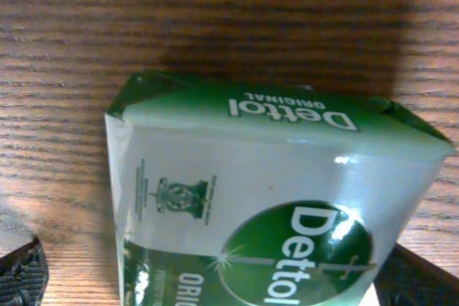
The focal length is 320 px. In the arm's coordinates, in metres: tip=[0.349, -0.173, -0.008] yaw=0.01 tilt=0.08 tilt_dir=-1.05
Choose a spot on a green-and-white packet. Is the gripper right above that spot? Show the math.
Green-and-white packet: pixel (274, 177)
Spot straight below the gripper: (200, 252)
Offset right in the image ≈ 0.010 m
Offset up in the image ≈ 0.047 m
Image right, in the arm's axes = (cos(yaw), sin(yaw)) = (cos(0.01), sin(0.01)) = (1.000, 0.010)
Image up, in the arm's axes = (-sin(yaw), cos(yaw)) = (-0.010, 1.000)
Move = offset right × image right + offset up × image up = 0.010 × (1.000, 0.010) + 0.047 × (-0.010, 1.000) = (0.010, 0.047) m
New position = tip + move = (0.349, -0.173) + (0.010, 0.047) = (0.359, -0.126) m
Distance to move = √(0.010² + 0.047²) = 0.048 m
Lined up (within 0.02 m)? 0.048 ≥ 0.02, so no
